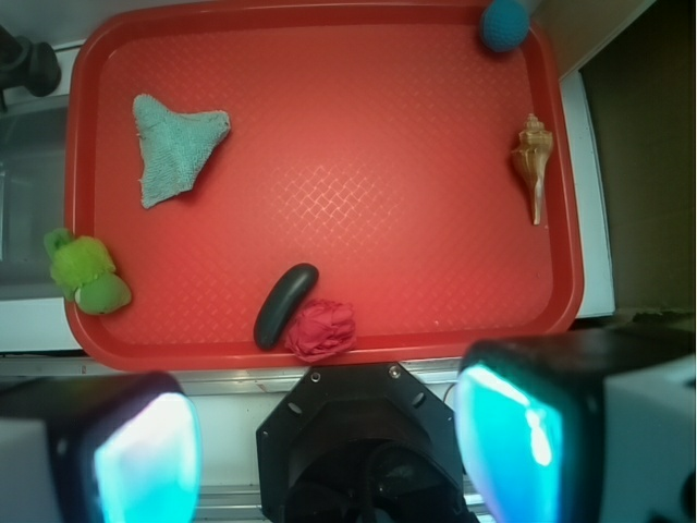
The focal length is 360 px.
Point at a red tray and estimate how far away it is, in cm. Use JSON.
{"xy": [327, 143], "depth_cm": 30.7}
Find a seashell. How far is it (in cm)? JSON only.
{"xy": [535, 161], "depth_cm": 28.1}
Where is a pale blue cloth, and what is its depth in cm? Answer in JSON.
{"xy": [172, 147], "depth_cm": 28.7}
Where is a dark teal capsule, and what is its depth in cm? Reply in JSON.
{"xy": [282, 305], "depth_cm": 27.3}
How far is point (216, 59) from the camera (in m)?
0.31
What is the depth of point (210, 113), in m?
0.29
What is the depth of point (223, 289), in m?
0.30
